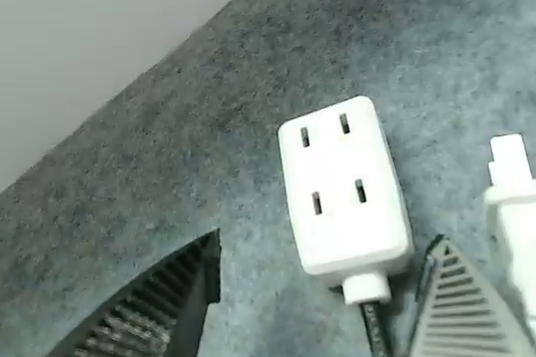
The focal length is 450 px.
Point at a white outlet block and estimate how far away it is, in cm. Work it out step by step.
Location: (346, 189)
Edges: (321, 108), (370, 302)
Size in the image = √((370 − 321)² + (302 − 108)²) = 200 px
Physical size ≈ 5.3 cm
Depth = focal length × physical size ÷ size in the image = 450 × 5.3 ÷ 200 = 11.9 cm
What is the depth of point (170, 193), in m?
0.168
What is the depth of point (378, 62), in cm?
15.4
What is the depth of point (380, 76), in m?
0.151
